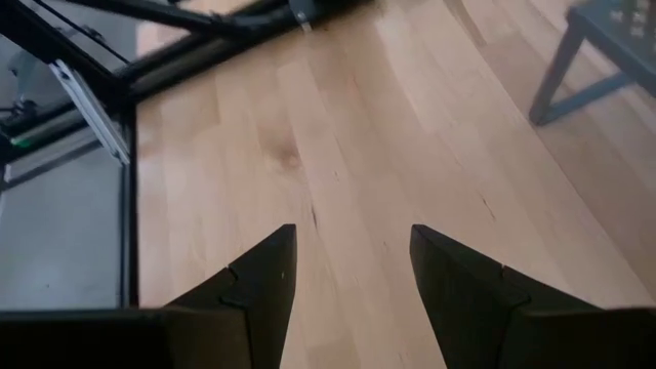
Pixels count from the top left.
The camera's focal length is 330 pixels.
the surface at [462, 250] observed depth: 3.3 in
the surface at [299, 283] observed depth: 13.3 in
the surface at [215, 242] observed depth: 15.2 in
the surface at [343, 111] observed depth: 15.9 in
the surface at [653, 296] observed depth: 10.0 in
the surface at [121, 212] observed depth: 17.4 in
